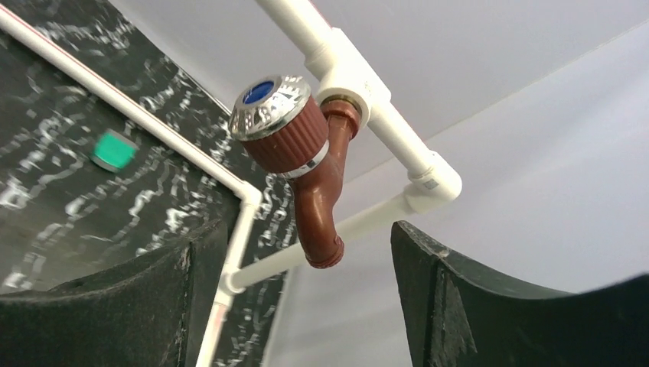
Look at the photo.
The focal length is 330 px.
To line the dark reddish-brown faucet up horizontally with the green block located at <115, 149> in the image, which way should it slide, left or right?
left
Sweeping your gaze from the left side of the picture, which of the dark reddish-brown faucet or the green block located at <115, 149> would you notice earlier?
the green block
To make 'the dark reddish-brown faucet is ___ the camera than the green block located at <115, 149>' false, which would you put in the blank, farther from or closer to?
farther from
